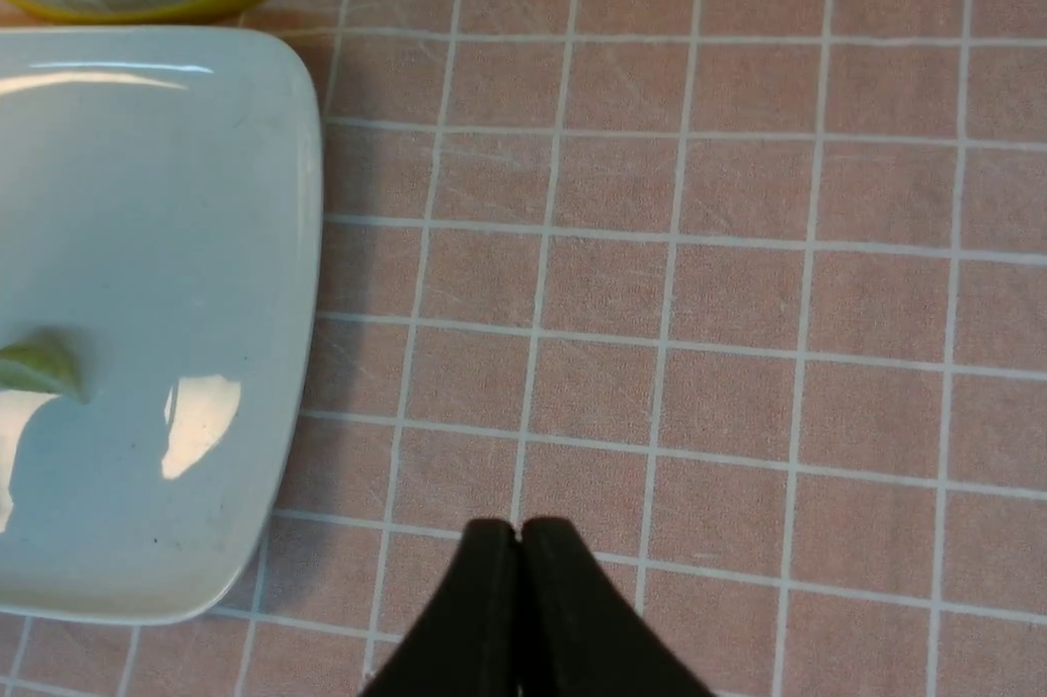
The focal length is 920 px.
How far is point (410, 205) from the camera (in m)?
0.365
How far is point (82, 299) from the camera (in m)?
0.385
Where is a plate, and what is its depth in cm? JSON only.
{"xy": [121, 170], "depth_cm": 39.1}
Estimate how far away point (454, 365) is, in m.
0.350
